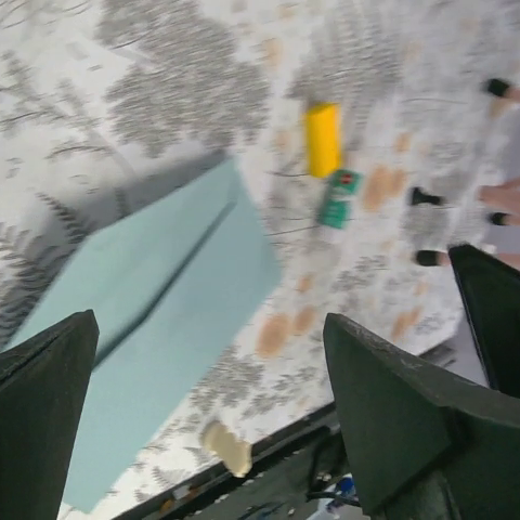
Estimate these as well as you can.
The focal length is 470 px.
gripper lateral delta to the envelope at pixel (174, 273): 0.9 inches to the left.
